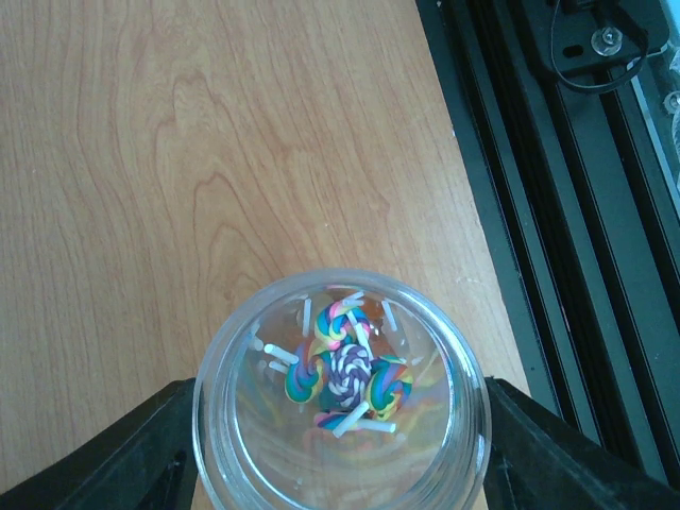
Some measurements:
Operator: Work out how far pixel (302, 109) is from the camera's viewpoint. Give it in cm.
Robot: Roughly 23.1 cm from the viewpoint.
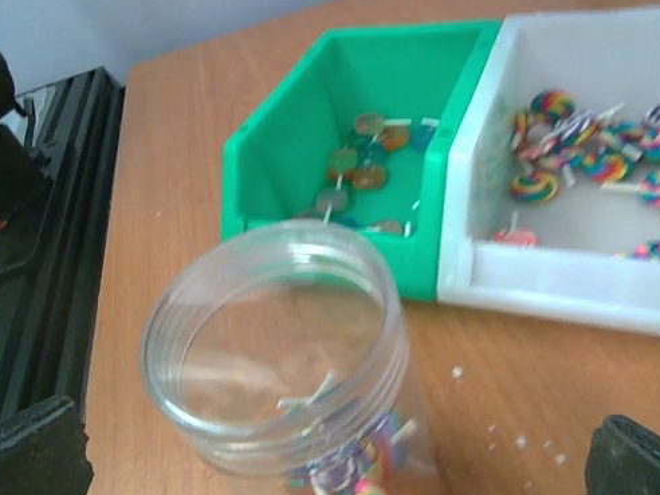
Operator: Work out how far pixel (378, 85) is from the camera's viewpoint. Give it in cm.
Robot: Roughly 36.6 cm from the viewpoint.
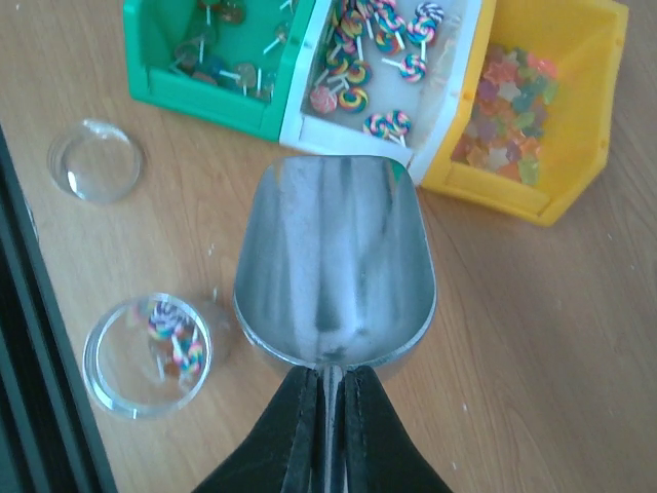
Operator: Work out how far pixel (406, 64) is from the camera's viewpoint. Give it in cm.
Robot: Roughly 36.5 cm from the viewpoint.
